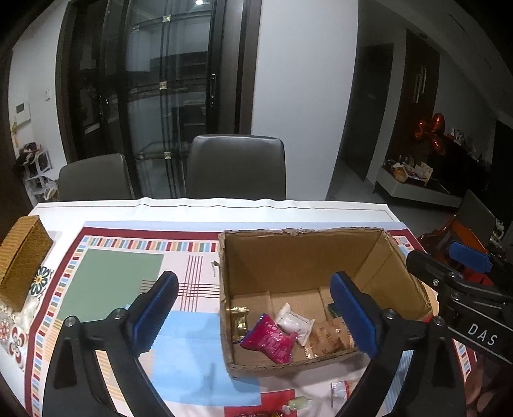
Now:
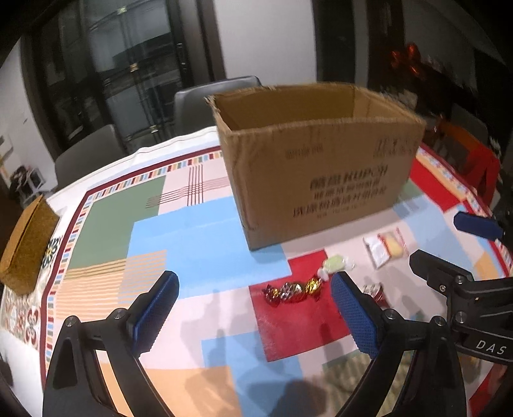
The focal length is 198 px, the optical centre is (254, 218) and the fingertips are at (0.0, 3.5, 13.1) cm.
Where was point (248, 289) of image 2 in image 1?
[223, 410]
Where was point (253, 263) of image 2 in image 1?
[231, 389]
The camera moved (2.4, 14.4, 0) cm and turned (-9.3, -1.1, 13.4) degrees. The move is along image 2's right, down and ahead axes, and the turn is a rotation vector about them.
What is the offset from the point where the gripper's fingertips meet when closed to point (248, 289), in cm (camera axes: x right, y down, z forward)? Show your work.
In image 1: (223, 410)
Lens distortion: too large to triangulate
Depth by eye ≈ 20.1 cm
Right of the camera ≈ -0.6 cm
Down from the camera ≈ 7.6 cm
From the fingertips = (right, down, depth) - fingertips = (-0.6, 7.6, 20.1) - (0.0, 3.5, 13.1) = (-0.6, 4.1, 7.0) cm
Between the fingers? no
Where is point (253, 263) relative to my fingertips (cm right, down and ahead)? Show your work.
In image 1: (231, 389)
Lens distortion: too large to triangulate
Depth by eye ≈ 22.2 cm
Right of the camera ≈ -0.1 cm
Down from the camera ≈ 5.2 cm
From the fingertips = (right, down, depth) - fingertips = (-0.1, 5.2, 22.2) - (0.0, 3.5, 13.1) = (-0.1, 1.7, 9.1) cm
Between the fingers? no
